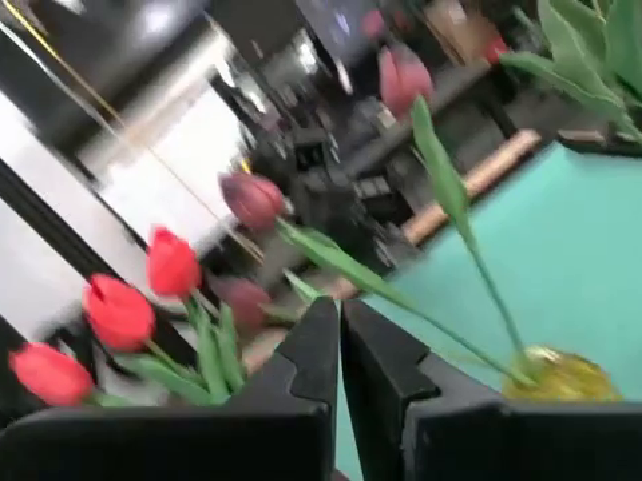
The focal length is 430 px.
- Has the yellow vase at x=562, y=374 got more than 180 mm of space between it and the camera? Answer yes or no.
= Yes
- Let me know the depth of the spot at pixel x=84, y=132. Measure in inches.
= 133.1
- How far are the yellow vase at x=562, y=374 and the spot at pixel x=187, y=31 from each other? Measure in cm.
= 367.6
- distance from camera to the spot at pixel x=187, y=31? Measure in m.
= 3.312
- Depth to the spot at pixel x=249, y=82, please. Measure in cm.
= 343.7
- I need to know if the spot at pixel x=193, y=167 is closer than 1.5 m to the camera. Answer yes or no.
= No
